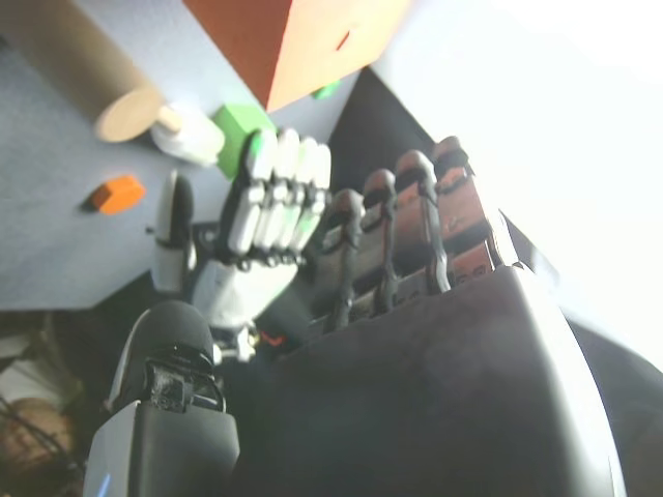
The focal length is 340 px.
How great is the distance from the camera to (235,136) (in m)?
0.388
